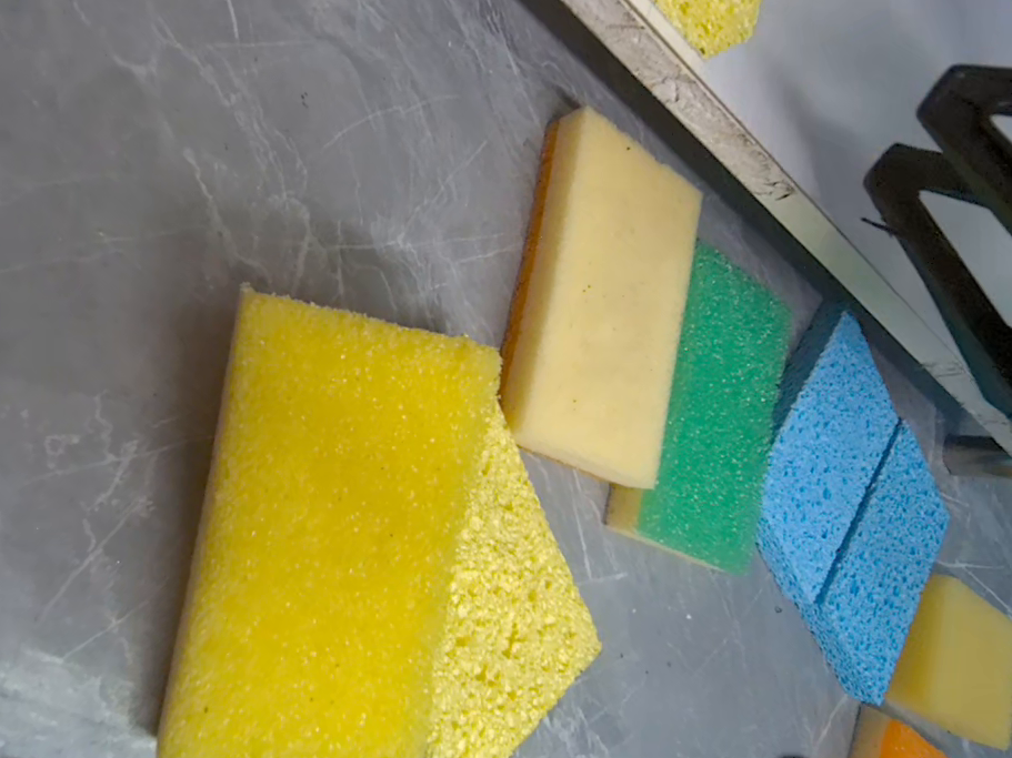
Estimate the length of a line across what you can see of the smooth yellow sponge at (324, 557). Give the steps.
Physical size ≈ 6.8 cm
Edge pixels: (199, 534), (452, 581)
Size in pixels = √((452 − 199)² + (581 − 534)²) = 257 px
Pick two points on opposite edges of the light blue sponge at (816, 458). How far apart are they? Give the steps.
Physical size ≈ 12.6 cm
Edge pixels: (772, 570), (864, 339)
Size in pixels = √((864 − 772)² + (570 − 339)²) = 249 px
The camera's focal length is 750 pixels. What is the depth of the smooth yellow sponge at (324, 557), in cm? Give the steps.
Distance from the camera = focal length × physical size ÷ size in pixels = 750 × 6.8 ÷ 257 = 19.8 cm
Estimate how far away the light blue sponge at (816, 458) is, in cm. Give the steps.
Distance from the camera = focal length × physical size ÷ size in pixels = 750 × 12.6 ÷ 249 = 38.0 cm
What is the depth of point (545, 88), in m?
0.285
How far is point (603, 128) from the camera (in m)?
0.271
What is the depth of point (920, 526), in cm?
41.3
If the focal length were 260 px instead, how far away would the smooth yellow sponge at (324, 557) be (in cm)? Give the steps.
Distance from the camera = focal length × physical size ÷ size in pixels = 260 × 6.8 ÷ 257 = 6.9 cm
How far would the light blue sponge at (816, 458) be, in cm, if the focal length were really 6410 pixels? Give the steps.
Distance from the camera = focal length × physical size ÷ size in pixels = 6410 × 12.6 ÷ 249 = 324.4 cm
